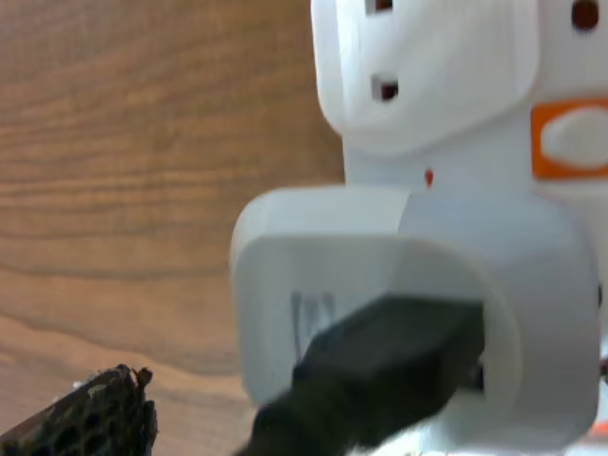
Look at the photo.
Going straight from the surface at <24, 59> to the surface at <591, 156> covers 21.6 cm.
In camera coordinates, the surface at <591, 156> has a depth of 8.6 cm.
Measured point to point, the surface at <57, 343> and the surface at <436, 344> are 21.8 cm apart.
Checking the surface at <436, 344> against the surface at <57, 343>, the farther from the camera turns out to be the surface at <57, 343>.
